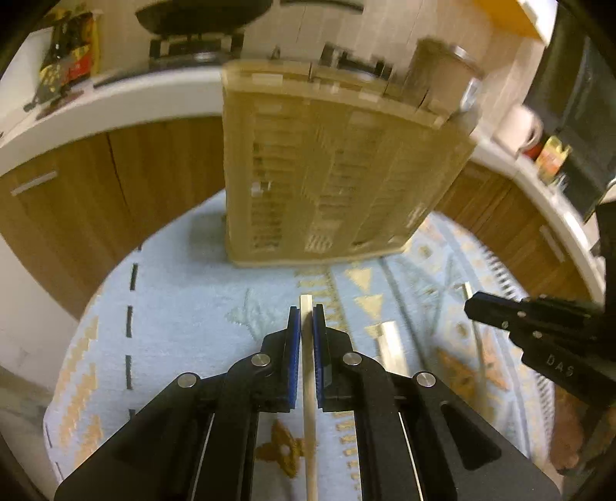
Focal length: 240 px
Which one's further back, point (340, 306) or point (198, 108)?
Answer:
Point (198, 108) is more distant.
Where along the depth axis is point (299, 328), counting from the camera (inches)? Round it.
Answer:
Roughly 4 inches.
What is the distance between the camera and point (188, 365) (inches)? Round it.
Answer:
The depth is 5 inches.
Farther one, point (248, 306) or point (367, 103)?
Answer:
Point (248, 306) is the more distant one.
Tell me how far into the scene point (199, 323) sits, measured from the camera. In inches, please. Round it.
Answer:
Close to 6 inches.
